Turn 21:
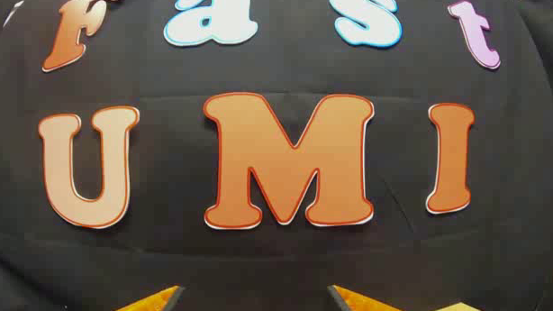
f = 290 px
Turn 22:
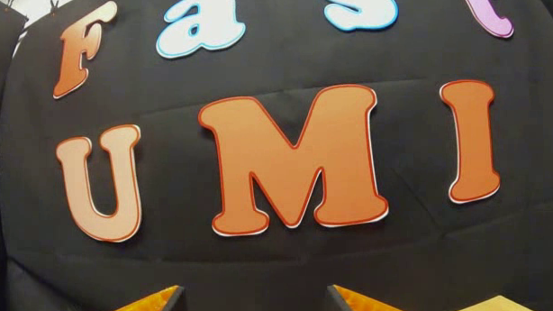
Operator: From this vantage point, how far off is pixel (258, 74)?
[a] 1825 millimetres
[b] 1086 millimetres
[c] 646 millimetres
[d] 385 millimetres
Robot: [c] 646 millimetres
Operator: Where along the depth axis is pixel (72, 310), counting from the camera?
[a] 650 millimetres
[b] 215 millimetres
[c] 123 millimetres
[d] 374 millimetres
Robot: [a] 650 millimetres
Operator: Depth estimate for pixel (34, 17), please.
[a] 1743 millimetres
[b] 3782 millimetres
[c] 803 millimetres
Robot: [c] 803 millimetres
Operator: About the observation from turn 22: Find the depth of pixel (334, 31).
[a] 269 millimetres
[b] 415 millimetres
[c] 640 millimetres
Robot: [c] 640 millimetres
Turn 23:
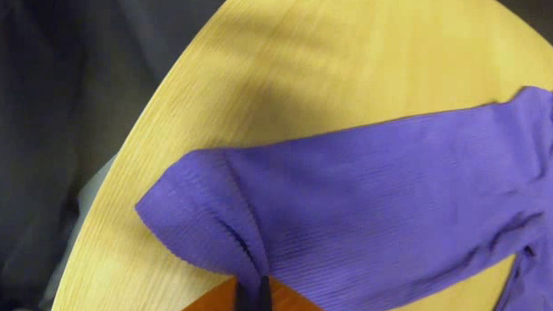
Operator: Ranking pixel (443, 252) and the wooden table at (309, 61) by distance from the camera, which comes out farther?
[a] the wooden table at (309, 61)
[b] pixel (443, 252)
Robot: [a] the wooden table at (309, 61)
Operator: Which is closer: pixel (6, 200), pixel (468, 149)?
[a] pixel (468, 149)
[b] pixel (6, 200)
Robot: [a] pixel (468, 149)
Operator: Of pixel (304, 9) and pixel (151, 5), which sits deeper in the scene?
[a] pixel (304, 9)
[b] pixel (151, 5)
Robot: [b] pixel (151, 5)
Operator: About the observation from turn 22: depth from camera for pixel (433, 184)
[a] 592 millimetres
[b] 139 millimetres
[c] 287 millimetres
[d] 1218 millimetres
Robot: [a] 592 millimetres
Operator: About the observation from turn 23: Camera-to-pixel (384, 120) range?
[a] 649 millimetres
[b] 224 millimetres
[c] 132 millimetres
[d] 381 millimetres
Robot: [b] 224 millimetres
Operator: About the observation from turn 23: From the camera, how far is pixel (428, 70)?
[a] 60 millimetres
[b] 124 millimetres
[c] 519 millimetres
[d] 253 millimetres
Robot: [d] 253 millimetres
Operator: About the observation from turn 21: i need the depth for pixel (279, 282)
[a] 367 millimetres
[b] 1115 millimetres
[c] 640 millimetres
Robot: [c] 640 millimetres
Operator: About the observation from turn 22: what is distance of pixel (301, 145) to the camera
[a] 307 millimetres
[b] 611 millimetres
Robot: [b] 611 millimetres
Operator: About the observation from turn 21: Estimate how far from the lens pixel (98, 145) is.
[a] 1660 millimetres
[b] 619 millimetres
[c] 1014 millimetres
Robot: [b] 619 millimetres
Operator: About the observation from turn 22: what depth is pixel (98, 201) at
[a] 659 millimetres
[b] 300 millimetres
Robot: [a] 659 millimetres
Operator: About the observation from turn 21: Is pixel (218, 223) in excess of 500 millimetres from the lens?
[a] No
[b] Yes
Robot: [b] Yes
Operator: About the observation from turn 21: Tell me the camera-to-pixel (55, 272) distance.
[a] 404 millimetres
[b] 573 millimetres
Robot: [b] 573 millimetres
